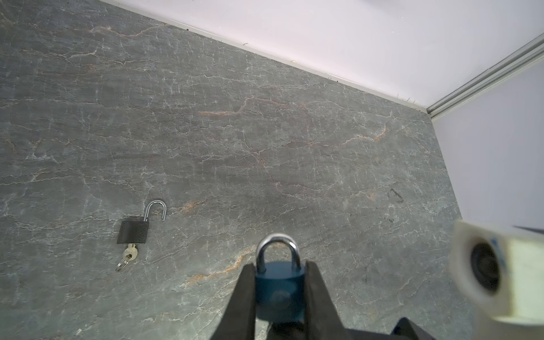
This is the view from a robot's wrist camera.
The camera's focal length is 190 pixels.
the blue padlock located at (280, 275) is the destination; in depth from the camera, the black padlock located at (133, 231) goes closer
Pushing the silver shackle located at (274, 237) to the black padlock located at (133, 231) moves it, in depth from the camera, farther
The side of the image the blue padlock located at (280, 275) must move toward to reach the black padlock located at (133, 231) is the left.
To place the black padlock located at (133, 231) at the silver shackle, the robot would have to move it horizontally to the right in the image.
